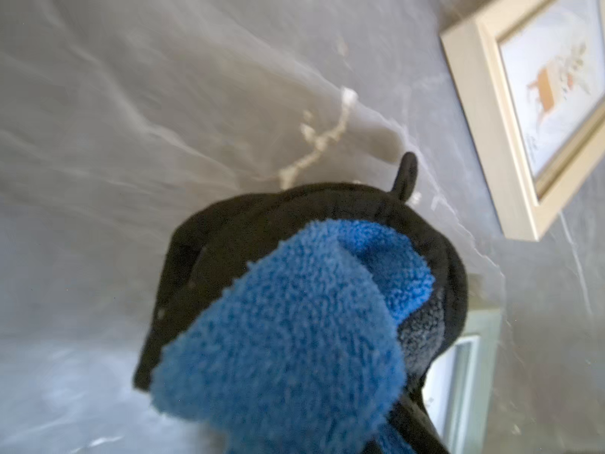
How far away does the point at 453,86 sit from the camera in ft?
0.503

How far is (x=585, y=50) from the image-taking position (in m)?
0.201

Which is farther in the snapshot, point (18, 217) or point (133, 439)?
point (133, 439)

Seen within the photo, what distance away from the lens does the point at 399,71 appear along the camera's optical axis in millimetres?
137

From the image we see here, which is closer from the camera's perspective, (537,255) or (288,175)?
(288,175)

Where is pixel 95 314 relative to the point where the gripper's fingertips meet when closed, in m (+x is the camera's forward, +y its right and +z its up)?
(0.002, -0.080, 0.017)

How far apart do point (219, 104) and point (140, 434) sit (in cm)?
13.4

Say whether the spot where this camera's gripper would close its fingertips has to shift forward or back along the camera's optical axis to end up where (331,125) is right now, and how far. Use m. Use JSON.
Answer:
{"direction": "forward", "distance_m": 0.029}

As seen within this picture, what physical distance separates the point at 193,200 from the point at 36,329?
0.223 feet

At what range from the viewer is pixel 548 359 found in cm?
24.0

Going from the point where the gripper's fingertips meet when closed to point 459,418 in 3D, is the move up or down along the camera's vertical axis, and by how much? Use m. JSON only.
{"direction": "down", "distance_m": 0.077}

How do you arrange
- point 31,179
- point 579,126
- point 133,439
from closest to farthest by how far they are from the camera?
point 31,179 → point 133,439 → point 579,126

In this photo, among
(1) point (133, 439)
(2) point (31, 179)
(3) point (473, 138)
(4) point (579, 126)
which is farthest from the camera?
(4) point (579, 126)

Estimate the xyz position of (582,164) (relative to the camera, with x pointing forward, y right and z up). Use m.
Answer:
(0.194, 0.221, 0.046)

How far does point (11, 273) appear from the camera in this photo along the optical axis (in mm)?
88

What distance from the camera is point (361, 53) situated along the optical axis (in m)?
0.126

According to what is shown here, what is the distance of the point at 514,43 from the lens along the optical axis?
0.551ft

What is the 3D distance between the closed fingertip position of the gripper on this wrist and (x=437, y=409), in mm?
138

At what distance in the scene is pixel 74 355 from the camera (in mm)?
98

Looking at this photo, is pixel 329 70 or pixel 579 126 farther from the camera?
pixel 579 126

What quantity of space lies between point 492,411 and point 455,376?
79mm

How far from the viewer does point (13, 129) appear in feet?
0.274

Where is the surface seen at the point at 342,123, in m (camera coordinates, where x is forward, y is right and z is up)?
(0.127, 0.021, 0.049)

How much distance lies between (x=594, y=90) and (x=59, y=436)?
40.7 cm

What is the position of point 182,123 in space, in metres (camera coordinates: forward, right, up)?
(0.102, -0.048, 0.039)

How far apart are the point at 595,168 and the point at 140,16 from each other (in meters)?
0.373

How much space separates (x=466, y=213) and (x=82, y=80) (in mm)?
209
